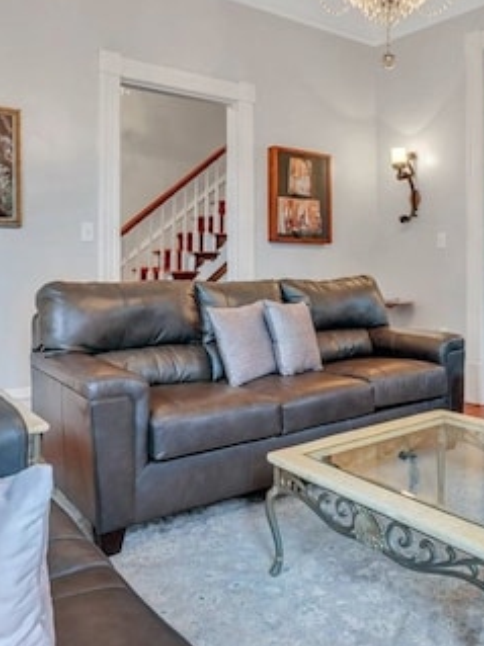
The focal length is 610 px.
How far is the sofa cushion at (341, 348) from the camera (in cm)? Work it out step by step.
Edge pixels: (319, 348), (370, 338)
Actual size ≈ 30.3 cm
Size in pixels = √((370 − 319)² + (348 − 338)²) = 52 px
Distance from the camera = focal length × actual size / size in pixels = 610 × 30.3 / 52 = 355.4 cm
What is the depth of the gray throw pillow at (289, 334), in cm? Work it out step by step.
Edge pixels: (284, 302), (301, 373)
Actual size ≈ 36.9 cm
Size in pixels = √((301 − 284)² + (373 − 302)²) = 73 px
Distance from the camera = focal length × actual size / size in pixels = 610 × 36.9 / 73 = 308.3 cm
